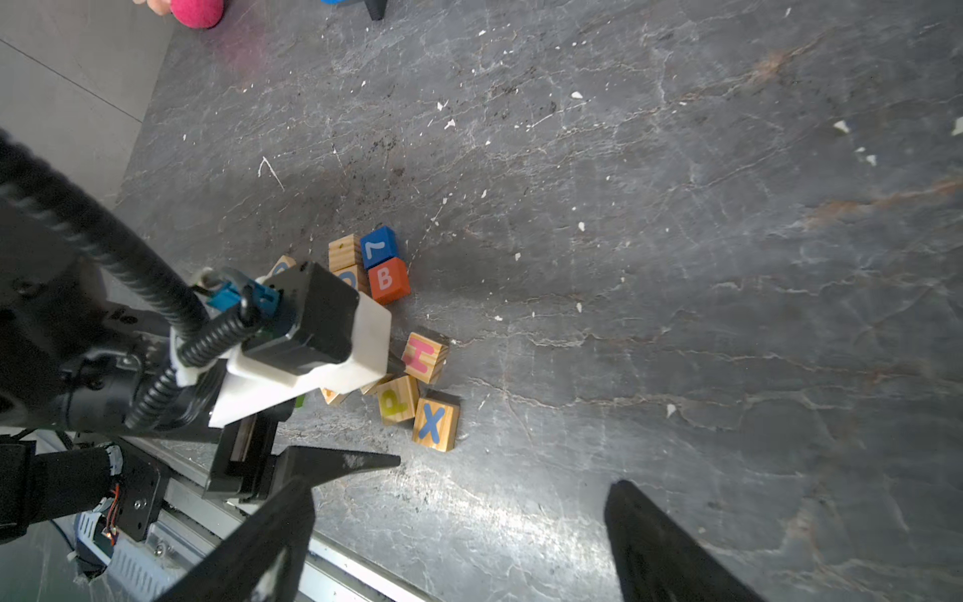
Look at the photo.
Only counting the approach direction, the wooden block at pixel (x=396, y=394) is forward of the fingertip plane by 0.14 meters.
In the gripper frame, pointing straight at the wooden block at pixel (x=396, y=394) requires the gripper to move down.
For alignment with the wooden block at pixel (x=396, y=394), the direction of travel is left.
